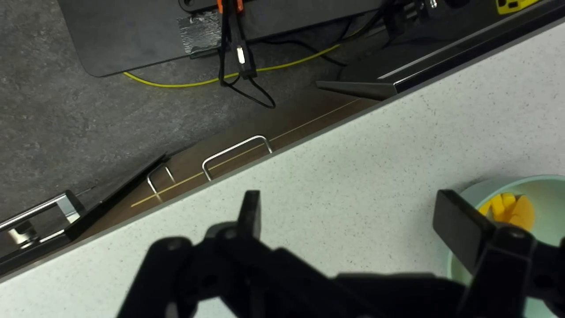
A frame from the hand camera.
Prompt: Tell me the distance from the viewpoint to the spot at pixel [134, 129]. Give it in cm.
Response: 132.3 centimeters

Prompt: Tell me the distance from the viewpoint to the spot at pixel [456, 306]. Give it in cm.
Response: 8.2 centimeters

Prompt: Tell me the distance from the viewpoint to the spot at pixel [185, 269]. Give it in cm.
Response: 10.0 centimeters

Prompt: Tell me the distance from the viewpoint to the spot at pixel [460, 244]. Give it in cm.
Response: 13.6 centimeters

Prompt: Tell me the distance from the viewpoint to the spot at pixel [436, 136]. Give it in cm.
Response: 38.3 centimeters

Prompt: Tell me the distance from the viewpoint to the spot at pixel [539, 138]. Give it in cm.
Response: 39.1 centimeters

